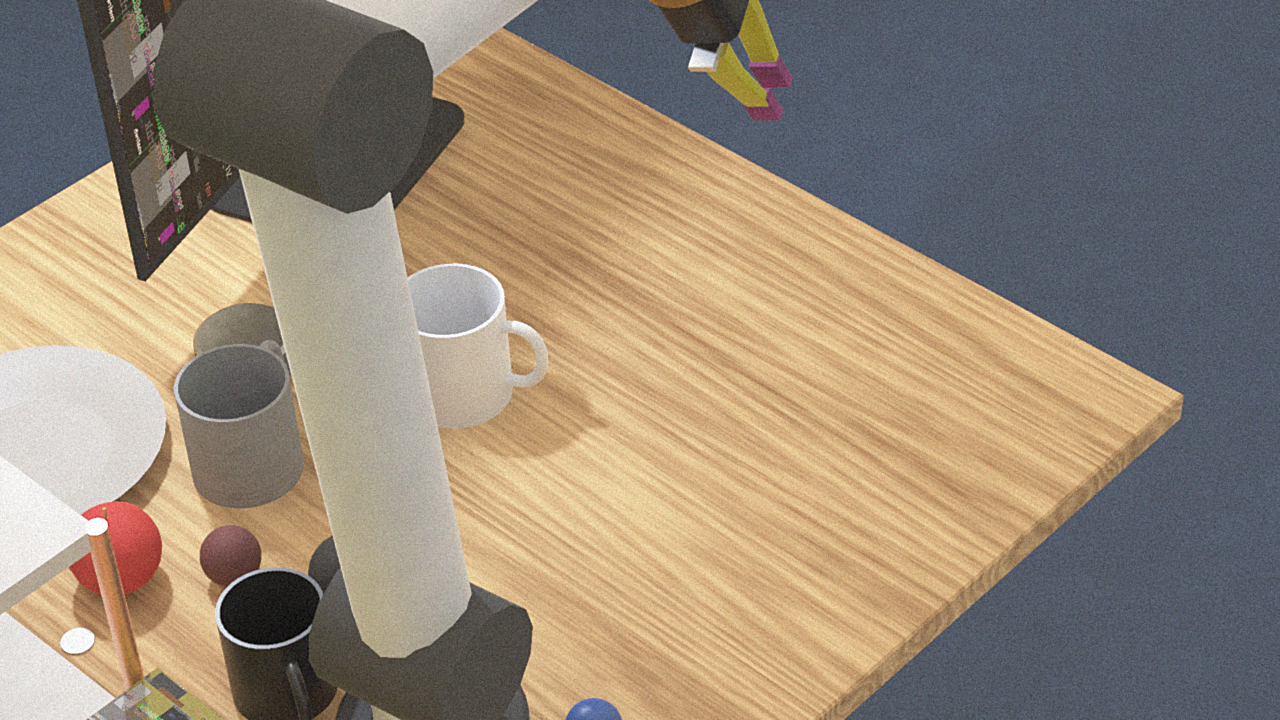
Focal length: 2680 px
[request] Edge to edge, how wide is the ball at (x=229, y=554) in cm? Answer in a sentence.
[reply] The ball at (x=229, y=554) has a width of 5 cm.
